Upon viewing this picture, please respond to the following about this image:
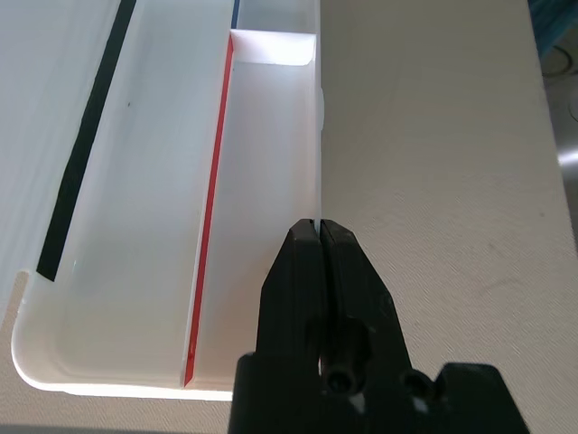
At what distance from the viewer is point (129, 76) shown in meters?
0.164

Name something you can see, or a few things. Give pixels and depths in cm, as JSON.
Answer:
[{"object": "small divider", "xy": [272, 49], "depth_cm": 15.8}]

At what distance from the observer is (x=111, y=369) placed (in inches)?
4.53

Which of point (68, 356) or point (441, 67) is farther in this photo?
point (441, 67)

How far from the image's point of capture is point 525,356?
0.398 feet

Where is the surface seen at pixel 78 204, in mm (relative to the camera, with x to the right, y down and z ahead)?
(-79, -5, 133)

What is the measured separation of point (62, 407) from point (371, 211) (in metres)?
0.136

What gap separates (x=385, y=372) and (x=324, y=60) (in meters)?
0.158

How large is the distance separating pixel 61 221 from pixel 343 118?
123 mm

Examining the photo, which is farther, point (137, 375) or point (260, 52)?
point (260, 52)

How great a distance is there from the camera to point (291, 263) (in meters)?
0.091

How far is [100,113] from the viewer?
0.149 metres

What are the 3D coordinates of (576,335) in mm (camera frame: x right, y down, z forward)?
(99, 41, 122)

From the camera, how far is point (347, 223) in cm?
14.5

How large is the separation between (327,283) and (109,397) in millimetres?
95

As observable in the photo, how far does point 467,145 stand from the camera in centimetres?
15.5

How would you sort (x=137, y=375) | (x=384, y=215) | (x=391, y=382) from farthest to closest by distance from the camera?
(x=384, y=215) > (x=137, y=375) > (x=391, y=382)

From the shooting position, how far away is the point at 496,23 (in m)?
0.179
